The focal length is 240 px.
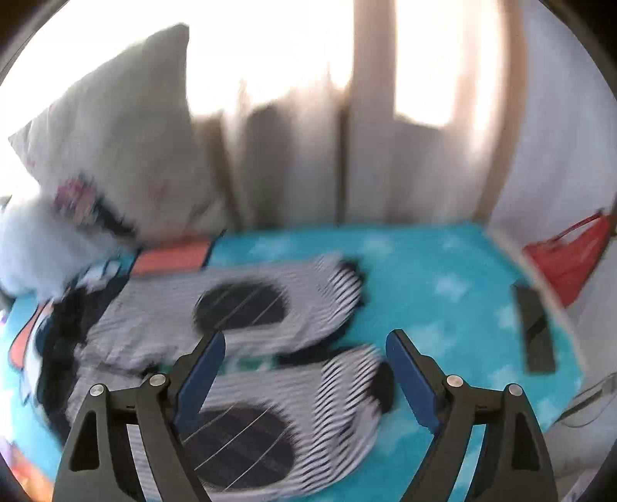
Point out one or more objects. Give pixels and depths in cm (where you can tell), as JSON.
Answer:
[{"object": "red bag", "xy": [571, 259]}, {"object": "pants", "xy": [239, 348], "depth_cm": 21.8}]

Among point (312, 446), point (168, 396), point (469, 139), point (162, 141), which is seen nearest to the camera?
point (168, 396)

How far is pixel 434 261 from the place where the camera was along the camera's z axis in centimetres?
32.8

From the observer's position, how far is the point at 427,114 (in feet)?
0.91

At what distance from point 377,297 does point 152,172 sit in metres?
0.31

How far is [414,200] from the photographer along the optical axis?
0.40 metres

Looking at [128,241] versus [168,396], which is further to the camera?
[128,241]

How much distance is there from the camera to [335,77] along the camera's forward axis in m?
0.23

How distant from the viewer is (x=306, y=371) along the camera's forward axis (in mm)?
205

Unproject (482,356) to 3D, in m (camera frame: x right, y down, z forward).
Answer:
(0.216, 0.111, 0.212)

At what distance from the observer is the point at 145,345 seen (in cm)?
20.0

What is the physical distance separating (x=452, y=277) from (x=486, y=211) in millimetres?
255

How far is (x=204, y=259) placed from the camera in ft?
1.03

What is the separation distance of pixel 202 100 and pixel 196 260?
221 millimetres

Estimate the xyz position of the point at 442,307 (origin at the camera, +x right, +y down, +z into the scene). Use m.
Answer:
(0.179, 0.056, 0.266)

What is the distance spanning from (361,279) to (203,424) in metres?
0.23

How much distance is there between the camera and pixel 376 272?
310 millimetres

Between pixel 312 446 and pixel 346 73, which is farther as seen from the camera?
pixel 346 73
